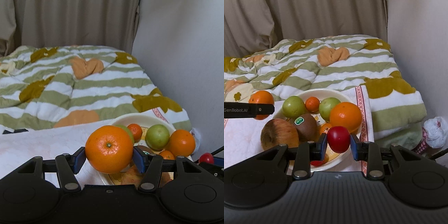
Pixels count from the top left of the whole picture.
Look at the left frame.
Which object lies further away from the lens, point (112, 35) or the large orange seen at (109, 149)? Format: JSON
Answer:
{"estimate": "point (112, 35)"}
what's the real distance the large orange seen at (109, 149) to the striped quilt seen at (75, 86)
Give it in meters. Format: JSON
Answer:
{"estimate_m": 0.596}
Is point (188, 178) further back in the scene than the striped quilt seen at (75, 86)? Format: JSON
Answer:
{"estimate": false}
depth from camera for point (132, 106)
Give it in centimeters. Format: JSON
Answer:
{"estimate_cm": 52.5}
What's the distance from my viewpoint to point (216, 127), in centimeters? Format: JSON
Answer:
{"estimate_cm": 53.0}
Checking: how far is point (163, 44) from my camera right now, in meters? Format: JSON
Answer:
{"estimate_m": 0.801}
